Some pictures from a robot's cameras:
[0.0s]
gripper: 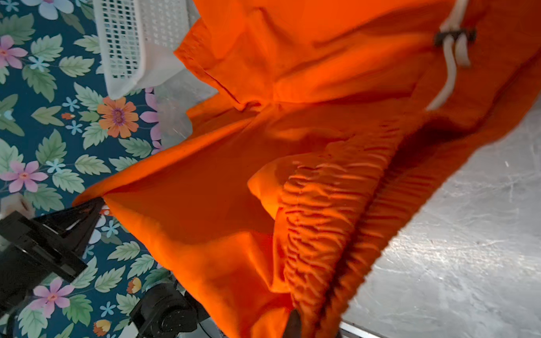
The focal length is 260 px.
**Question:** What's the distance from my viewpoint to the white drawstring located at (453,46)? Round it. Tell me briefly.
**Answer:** Somewhere near 7 inches.

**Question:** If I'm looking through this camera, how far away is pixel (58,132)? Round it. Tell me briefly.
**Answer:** About 28 inches from the camera.

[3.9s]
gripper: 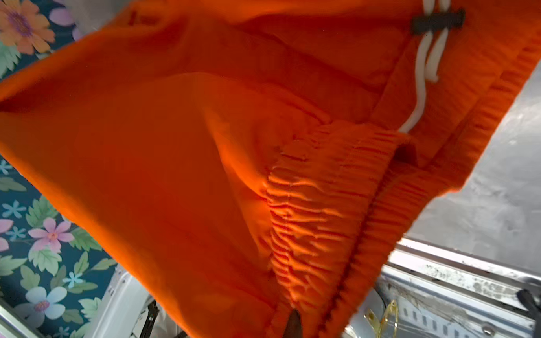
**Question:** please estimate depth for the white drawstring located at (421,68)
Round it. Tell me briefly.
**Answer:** Looks like 5 inches.

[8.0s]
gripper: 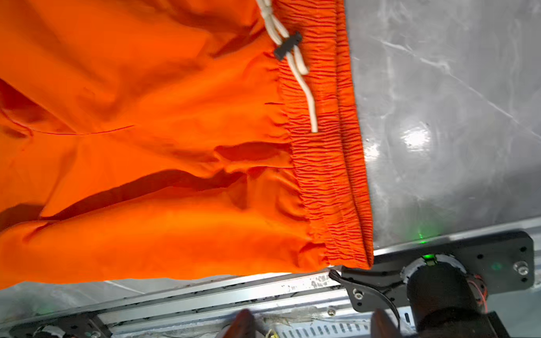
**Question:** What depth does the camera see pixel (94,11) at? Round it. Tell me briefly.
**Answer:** Looks like 10 inches.

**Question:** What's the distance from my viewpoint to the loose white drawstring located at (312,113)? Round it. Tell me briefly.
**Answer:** Roughly 9 inches from the viewpoint.

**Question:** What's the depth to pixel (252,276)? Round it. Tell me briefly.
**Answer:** Looks like 14 inches.

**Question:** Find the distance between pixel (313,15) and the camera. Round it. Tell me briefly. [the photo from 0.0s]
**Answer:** Somewhere near 11 inches.

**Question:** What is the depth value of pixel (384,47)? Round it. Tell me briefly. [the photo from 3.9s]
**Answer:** Estimated at 6 inches.

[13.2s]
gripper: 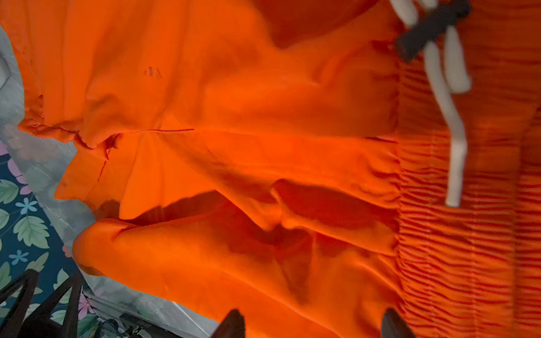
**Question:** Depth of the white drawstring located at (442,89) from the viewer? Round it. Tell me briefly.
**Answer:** Around 3 inches.

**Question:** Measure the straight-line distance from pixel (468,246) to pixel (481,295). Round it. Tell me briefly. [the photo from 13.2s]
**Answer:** About 1 inch, straight-line.

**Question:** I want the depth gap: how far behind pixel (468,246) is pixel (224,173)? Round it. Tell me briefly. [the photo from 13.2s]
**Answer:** Around 4 inches, I think.

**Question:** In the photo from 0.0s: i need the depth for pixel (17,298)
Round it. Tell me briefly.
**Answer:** Approximately 14 inches.

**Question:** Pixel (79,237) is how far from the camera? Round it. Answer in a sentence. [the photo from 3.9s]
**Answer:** That's 28 inches.

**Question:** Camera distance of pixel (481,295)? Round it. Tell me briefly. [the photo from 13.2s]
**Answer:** Somewhere near 4 inches.

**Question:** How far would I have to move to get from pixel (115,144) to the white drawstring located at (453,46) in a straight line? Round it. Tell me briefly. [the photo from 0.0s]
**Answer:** About 31 inches.

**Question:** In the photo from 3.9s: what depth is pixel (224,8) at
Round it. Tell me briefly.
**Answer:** Around 9 inches.

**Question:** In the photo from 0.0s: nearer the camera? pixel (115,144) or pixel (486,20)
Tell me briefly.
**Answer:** pixel (486,20)

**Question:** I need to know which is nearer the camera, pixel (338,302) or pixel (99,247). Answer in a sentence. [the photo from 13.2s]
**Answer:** Pixel (338,302) is closest.

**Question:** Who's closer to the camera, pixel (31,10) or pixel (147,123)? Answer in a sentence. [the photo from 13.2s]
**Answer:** Pixel (147,123) is nearer.

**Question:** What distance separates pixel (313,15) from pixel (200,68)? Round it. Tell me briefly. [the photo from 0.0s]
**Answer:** Roughly 8 inches in a straight line.

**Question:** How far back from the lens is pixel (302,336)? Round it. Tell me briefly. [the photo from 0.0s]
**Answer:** Somewhere near 3 inches.

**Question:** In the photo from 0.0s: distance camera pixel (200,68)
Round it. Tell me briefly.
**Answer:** Somewhere near 17 inches.

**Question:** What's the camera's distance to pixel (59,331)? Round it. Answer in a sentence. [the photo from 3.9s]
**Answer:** It's 28 inches away.

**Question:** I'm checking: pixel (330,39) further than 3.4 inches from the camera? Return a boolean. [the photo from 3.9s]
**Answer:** True

